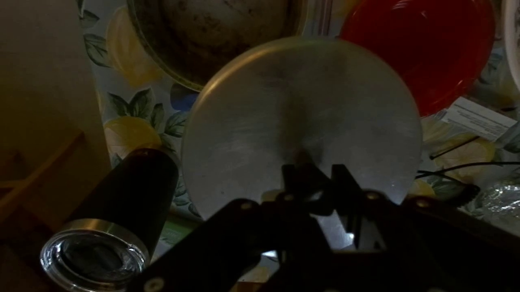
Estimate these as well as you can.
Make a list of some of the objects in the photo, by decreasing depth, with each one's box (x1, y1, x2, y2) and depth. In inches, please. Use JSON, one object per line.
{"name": "wooden chair", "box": [0, 130, 84, 231], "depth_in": 35.4}
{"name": "white paper label", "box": [441, 97, 517, 142], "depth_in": 14.0}
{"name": "round metal pan", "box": [127, 0, 307, 91], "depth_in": 13.0}
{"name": "red plastic bowl", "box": [340, 0, 495, 116], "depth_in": 12.2}
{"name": "black tumbler", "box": [40, 146, 179, 292], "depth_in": 10.1}
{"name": "round metal lid", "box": [182, 37, 422, 219], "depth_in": 6.4}

